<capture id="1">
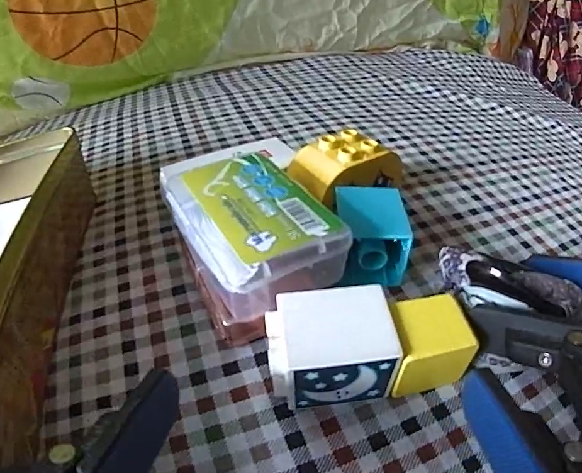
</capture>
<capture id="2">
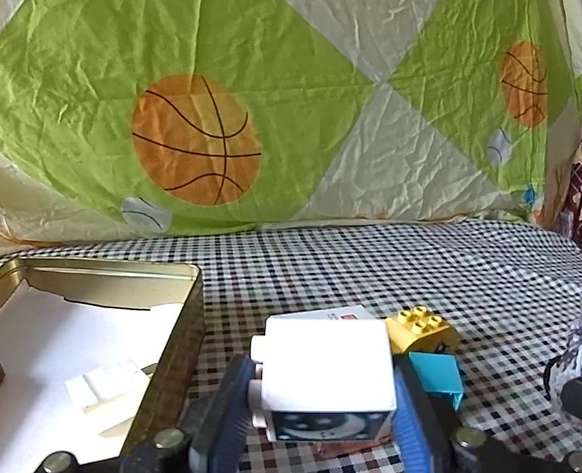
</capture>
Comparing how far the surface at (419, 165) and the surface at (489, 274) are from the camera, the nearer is the surface at (489, 274).
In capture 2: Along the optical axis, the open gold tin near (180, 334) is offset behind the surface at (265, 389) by 5 inches.
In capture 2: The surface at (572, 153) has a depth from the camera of 26 inches.
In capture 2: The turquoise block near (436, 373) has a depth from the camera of 8 inches.
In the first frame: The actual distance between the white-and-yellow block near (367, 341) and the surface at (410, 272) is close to 3 inches.
